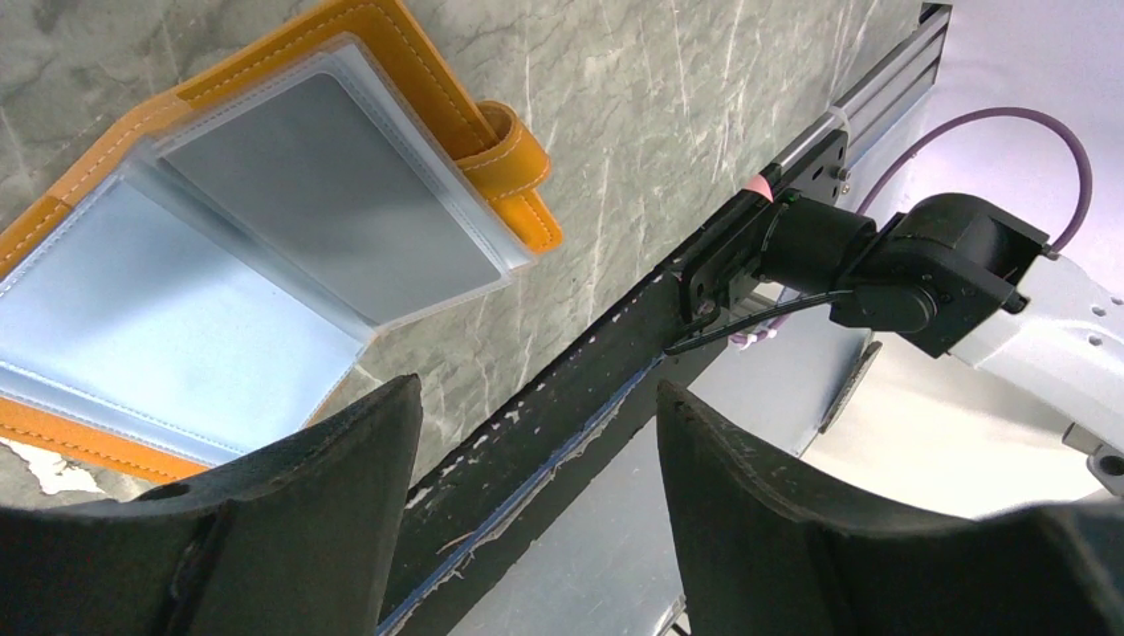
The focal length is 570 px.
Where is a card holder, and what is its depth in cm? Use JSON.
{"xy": [294, 206], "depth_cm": 15.7}
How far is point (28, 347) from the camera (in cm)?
14.0
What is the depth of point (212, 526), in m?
0.061
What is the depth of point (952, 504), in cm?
107.9
